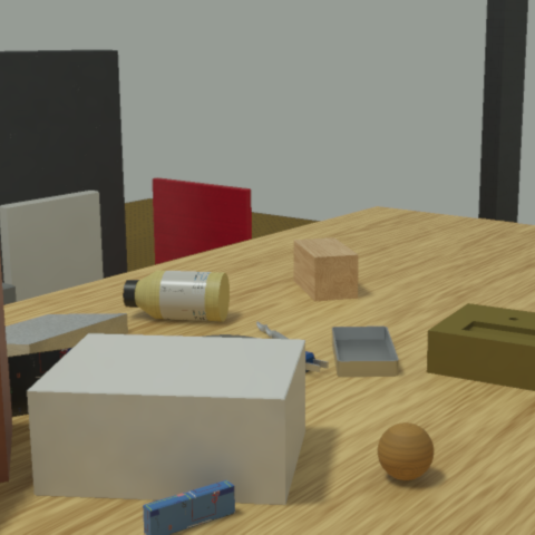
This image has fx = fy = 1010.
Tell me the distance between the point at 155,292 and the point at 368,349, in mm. 241
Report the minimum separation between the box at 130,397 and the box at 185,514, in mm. 7
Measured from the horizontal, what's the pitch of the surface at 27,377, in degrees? 90
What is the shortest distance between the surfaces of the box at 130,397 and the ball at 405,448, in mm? 59
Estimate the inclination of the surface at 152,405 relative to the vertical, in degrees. 0
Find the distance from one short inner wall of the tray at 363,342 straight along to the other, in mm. 105
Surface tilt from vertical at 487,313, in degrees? 90
